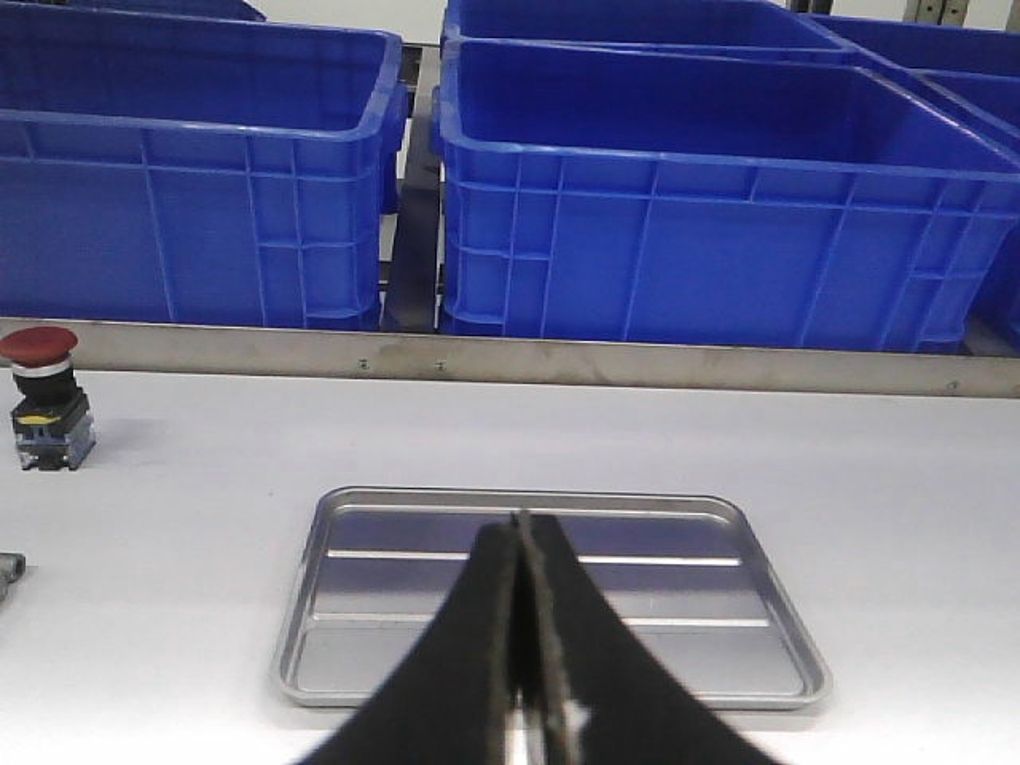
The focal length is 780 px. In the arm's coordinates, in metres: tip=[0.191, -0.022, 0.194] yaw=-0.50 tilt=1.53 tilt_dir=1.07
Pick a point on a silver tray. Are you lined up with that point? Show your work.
Silver tray: at (681, 566)
Where the gripper would land if lowered vertically: below the image
Gap right in the image ≈ 0.093 m
Gap up in the image ≈ 0.243 m
Image right, in the arm's axes = (cos(yaw), sin(yaw)) = (cos(-0.50), sin(-0.50)) = (0.878, -0.479)
Image up, in the arm's axes = (-sin(yaw), cos(yaw)) = (0.479, 0.878)
Move = gap right · image right + gap up · image up = 0.093 · (0.878, -0.479) + 0.243 · (0.479, 0.878) = (0.198, 0.169) m
Target = tip + move = (0.191, -0.022) + (0.198, 0.169) = (0.389, 0.147) m
Distance to move = √(0.198² + 0.169²) = 0.260 m
Lined up (within 0.02 m)? 0.260 ≥ 0.02, so no
